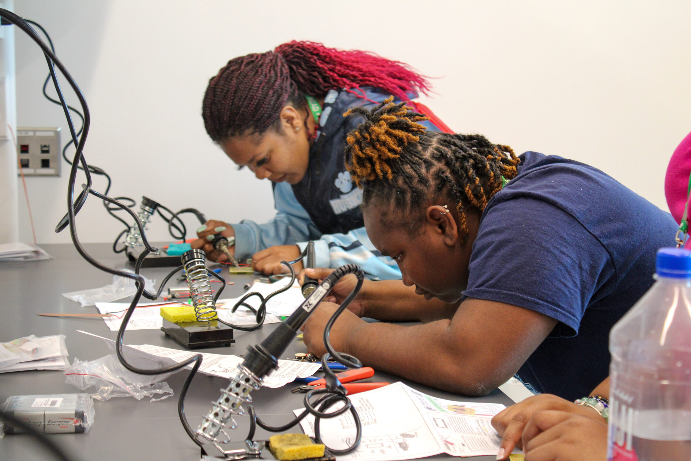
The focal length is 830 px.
In this picture, how far from the camera is the electrical outlet plate at pixel (39,151) (inches)? Return JSON.
=> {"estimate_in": 84.0}
the depth at the plastic bag at pixel (115,379) (inches)? Return JSON.
=> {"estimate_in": 34.6}
Could you check if the metal coil holder at pixel (229,406) is closer to the camera than 13 inches? Return JSON.
=> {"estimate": false}
checking depth order, the spot at (498,94) or the yellow sponge at pixel (179,314) nearer the camera? Return JSON.
=> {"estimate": "yellow sponge at pixel (179,314)"}
In this picture, how far from the camera is the red pliers at pixel (345,379) (inches)? Return JSON.
=> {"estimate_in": 36.5}
Guess how far the spot at (464,224) is from the lens. (in inches) Return JSON.
=> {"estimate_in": 40.4}
I'd like the distance from the camera to the spot at (312,127). (in inches) Return JSON.
=> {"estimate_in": 70.1}
Distance, the yellow sponge at pixel (179,314) to the electrical outlet plate at pixel (39,151) (inches)? Return JSON.
=> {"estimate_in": 49.1}
